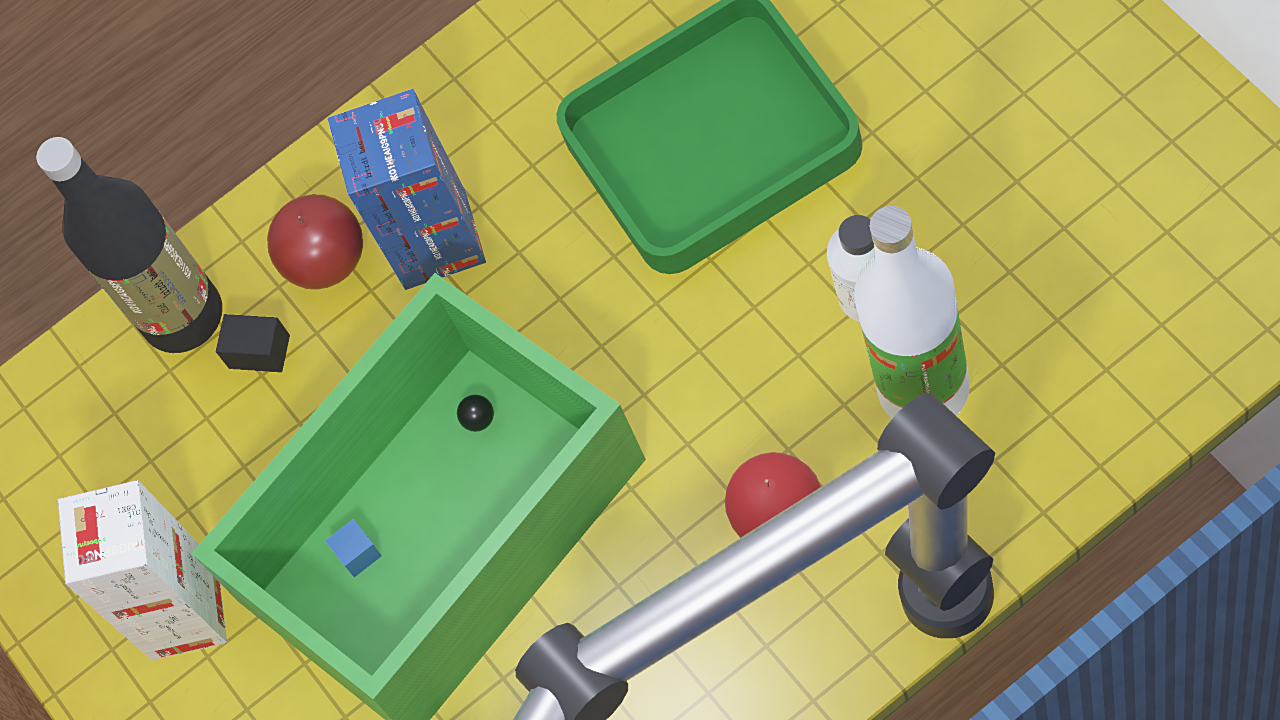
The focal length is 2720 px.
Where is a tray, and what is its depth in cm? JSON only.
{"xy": [709, 132], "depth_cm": 236.1}
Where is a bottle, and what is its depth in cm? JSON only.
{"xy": [910, 319], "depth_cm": 204.0}
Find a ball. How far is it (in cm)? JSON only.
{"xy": [475, 413], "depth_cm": 226.0}
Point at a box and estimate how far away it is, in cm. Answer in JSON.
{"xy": [406, 189], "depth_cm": 220.6}
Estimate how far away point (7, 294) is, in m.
3.494
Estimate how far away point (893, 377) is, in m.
2.133
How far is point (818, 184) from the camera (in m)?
2.319
